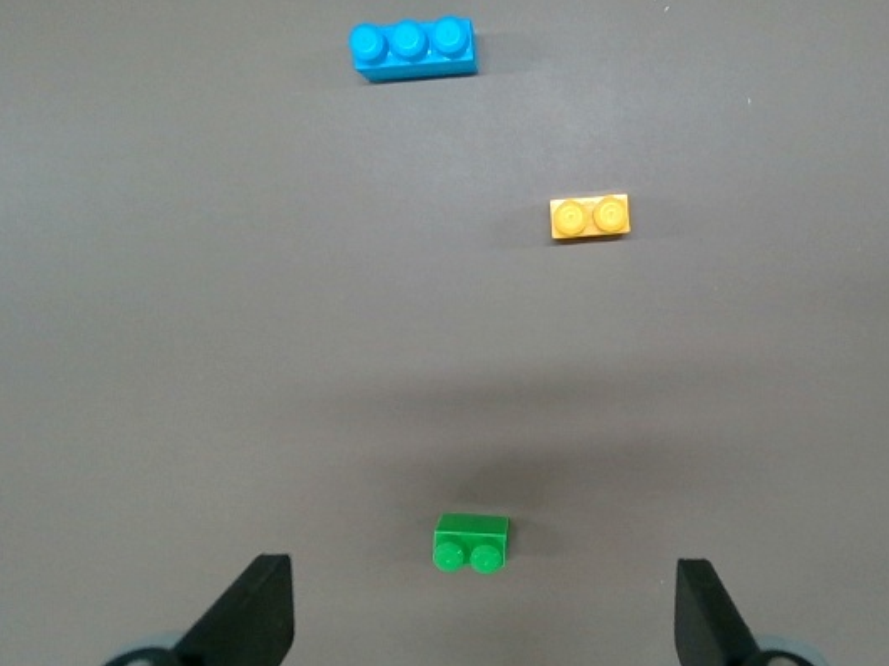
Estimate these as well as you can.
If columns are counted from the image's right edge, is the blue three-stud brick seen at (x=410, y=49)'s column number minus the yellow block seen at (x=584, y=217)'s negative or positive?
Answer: positive
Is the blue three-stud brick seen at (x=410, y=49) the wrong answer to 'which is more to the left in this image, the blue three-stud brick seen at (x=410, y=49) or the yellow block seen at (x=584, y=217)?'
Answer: no
